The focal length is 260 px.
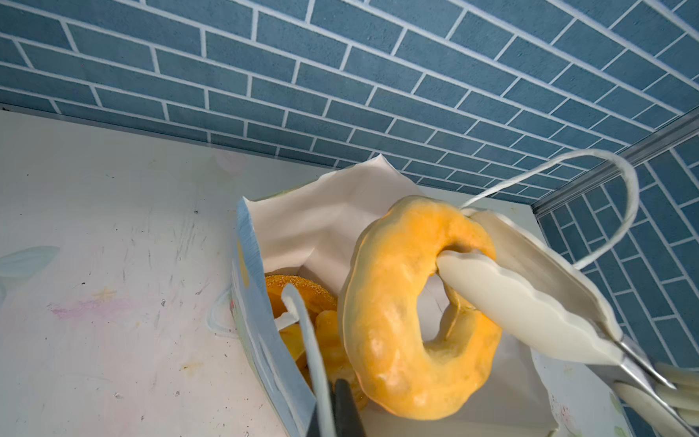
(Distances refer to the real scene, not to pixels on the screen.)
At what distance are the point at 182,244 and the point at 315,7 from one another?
13.41 inches

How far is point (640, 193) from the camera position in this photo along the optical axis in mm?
656

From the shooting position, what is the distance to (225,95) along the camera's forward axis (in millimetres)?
412

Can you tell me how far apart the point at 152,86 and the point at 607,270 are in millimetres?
1012

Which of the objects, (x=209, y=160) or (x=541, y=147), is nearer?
(x=209, y=160)

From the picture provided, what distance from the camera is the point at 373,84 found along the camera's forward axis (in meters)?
0.430

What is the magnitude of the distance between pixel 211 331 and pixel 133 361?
0.284 feet

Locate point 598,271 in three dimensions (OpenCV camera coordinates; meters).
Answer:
(0.621, 0.125, 0.696)

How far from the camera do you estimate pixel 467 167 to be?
0.637 metres

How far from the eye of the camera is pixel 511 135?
1.867ft

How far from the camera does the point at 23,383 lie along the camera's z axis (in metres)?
0.242

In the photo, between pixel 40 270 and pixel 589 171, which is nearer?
pixel 40 270

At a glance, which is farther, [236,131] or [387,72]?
[236,131]

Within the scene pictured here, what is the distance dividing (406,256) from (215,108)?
43.1 cm

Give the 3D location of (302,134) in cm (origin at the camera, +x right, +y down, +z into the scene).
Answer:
(-8.8, -14.0, 49.1)

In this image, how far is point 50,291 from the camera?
28.7 cm

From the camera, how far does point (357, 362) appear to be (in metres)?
0.122

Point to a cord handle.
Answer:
[310,349]
